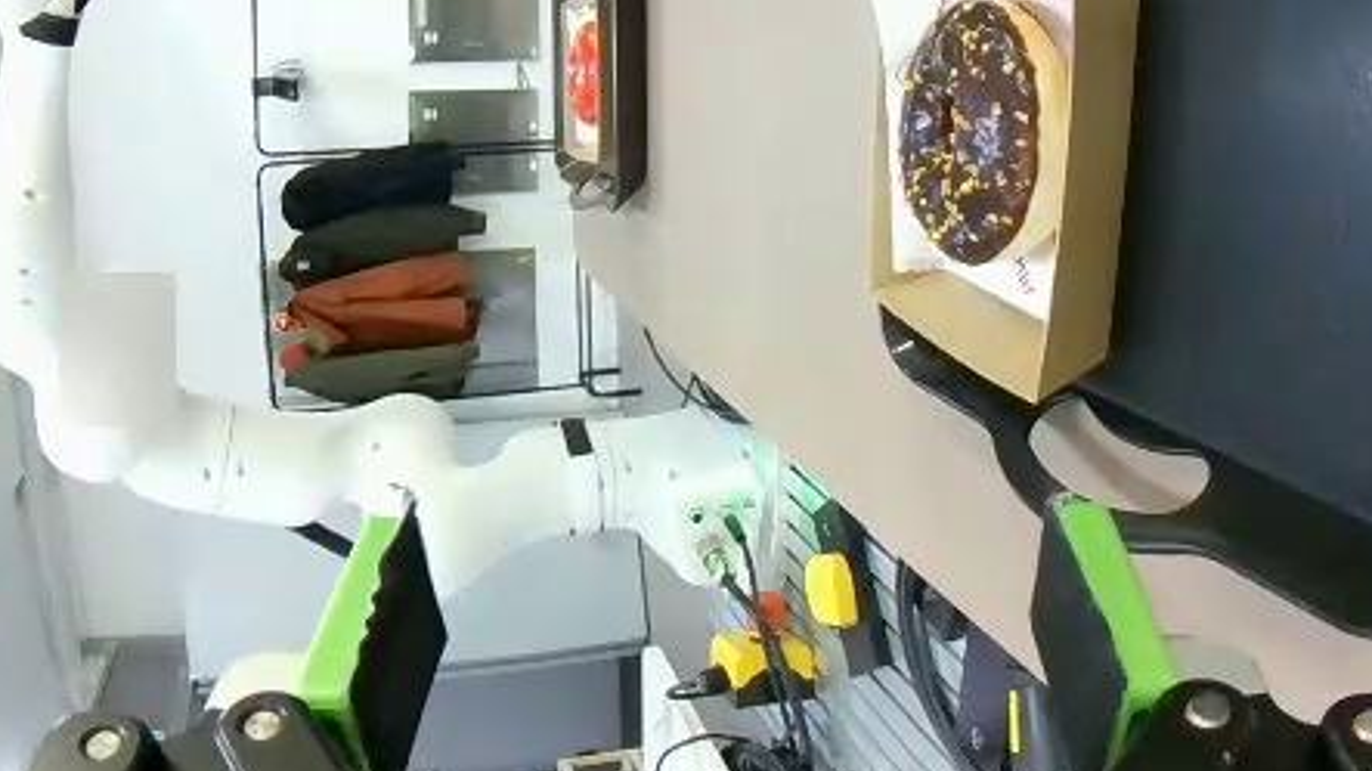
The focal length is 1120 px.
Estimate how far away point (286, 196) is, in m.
3.866
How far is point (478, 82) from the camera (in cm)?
415.0
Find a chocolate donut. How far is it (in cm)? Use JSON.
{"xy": [986, 109], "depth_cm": 36.9}
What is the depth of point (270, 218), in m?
3.958
